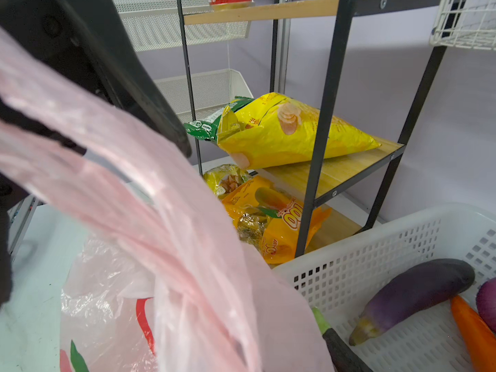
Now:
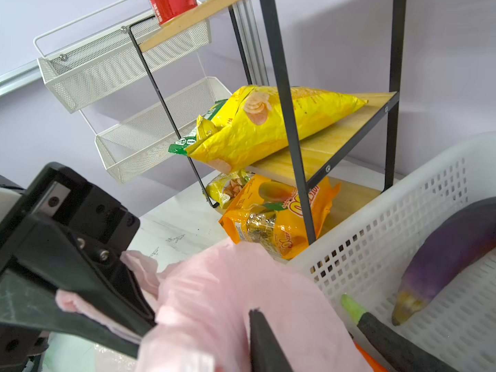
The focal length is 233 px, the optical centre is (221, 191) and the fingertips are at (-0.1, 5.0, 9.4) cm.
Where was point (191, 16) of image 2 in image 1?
[254, 12]
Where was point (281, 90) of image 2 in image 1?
[323, 112]
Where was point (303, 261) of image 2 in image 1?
[289, 269]
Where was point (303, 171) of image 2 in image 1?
[315, 189]
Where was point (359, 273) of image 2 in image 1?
[331, 293]
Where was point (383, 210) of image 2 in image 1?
[366, 245]
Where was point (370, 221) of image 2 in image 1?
[353, 251]
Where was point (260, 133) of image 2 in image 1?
[285, 143]
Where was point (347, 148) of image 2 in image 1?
[353, 181]
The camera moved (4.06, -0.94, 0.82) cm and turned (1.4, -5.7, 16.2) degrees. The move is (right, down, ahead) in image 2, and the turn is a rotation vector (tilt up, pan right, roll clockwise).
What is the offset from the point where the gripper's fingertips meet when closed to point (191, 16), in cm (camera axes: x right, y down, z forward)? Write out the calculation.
Match in image 1: (254, 12)
Lens distortion: small, but non-square pixels can throw off triangulation
Depth: about 23.2 cm
Right of the camera: about -3.0 cm
Down from the camera: about -16.4 cm
From the fingertips = (right, down, depth) - fingertips = (-3.0, -16.4, 23.2) - (-0.1, 5.0, 9.4) = (-2.9, -21.4, 13.8) cm
Between the fingers? no
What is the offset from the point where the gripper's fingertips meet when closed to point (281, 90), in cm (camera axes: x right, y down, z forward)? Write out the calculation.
Match in image 1: (323, 112)
Lens distortion: small
Corrected for the turn = (323, 112) rotated by (-1.4, 5.7, -16.2) degrees = (324, 85)
Shift in x = 324 - 281 = 43 px
Pixels from centre = 324 - 221 = 103 px
Depth = (focal length * move right - pixels from centre * move ahead) / shift = (233 * 4.06 - 103 * 0.82) / 43 = (945.98 - 84.46) / 43 = 861.52 / 43 = 20.0 cm
Right of the camera: about 5.2 cm
Down from the camera: about -8.1 cm
From the fingertips = (right, down, depth) - fingertips = (5.2, -8.1, 20.0) - (-0.1, 5.0, 9.4) = (5.3, -13.1, 10.6) cm
Between the fingers? no
